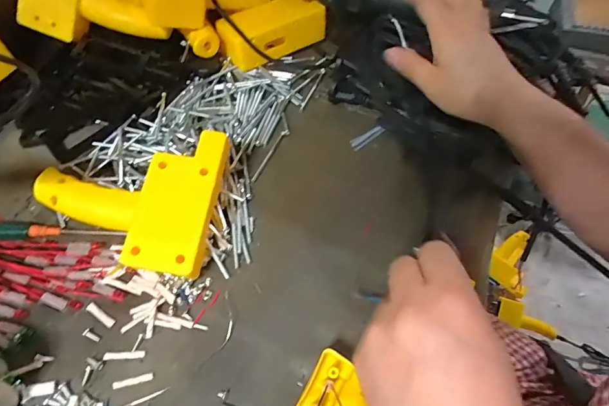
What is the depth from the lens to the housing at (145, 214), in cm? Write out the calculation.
Edge pixels: (32, 191), (221, 191)
True span across the line of sight ≈ 16.6 cm
Apparent span = 221 - 32 = 189 px
Focal length ≈ 380 px
Depth = focal length * true span / apparent span = 380 * 16.6 / 189 = 33.4 cm
